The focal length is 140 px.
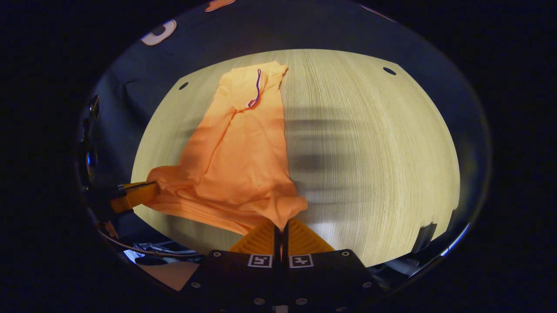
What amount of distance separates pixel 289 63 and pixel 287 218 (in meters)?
0.459

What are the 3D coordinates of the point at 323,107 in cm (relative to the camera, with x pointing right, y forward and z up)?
(8.7, 24.7, 11.7)

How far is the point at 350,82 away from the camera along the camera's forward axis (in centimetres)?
26.7

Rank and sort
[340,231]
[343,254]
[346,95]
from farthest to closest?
[346,95] → [340,231] → [343,254]

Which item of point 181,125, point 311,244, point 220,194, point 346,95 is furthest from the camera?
point 181,125

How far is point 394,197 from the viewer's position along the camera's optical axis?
163 millimetres

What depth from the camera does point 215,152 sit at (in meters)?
0.236

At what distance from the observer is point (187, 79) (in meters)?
0.440

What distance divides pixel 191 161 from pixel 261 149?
14.3 cm

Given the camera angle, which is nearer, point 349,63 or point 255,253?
point 255,253

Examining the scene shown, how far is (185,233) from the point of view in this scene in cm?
20.0

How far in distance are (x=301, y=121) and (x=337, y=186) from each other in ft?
0.466

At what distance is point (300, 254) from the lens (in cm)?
7.6

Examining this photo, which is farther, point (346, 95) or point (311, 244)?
point (346, 95)

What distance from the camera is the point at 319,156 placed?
8.35 inches

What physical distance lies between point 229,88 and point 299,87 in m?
0.173

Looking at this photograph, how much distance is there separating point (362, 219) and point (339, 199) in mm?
56

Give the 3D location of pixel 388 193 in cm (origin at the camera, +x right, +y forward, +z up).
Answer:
(17.7, 16.8, -6.2)

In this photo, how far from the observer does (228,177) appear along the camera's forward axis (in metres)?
0.215

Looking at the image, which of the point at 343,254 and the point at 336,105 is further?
the point at 336,105

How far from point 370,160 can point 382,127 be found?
0.091 meters

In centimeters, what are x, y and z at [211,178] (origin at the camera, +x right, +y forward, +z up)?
(-11.6, 21.7, -3.6)

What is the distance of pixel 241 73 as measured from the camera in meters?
0.311
